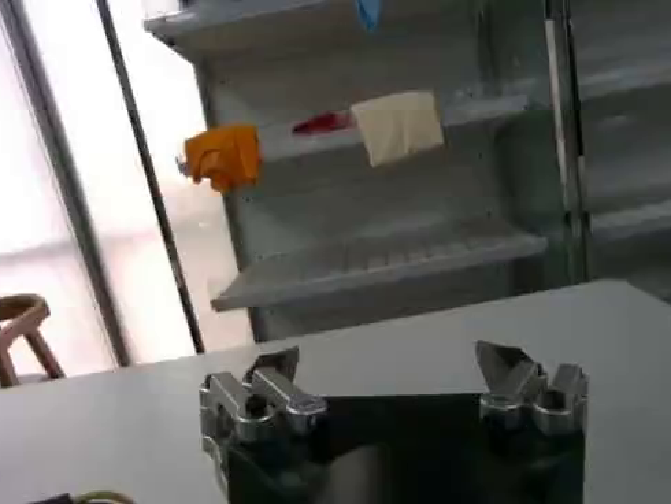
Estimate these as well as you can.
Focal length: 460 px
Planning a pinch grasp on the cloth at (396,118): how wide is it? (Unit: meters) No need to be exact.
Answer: 0.19
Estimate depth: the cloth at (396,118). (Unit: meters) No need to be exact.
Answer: 1.13
